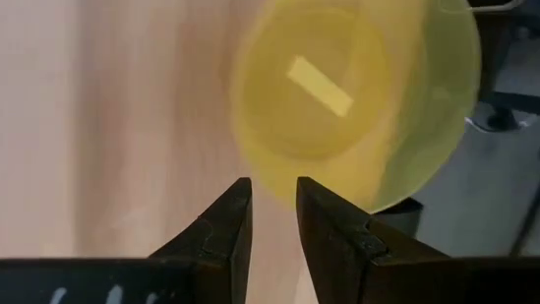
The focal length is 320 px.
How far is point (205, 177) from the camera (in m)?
0.18
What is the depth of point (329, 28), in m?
0.17
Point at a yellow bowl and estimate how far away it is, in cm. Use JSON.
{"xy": [354, 88], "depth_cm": 18.5}
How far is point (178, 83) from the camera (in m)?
0.17
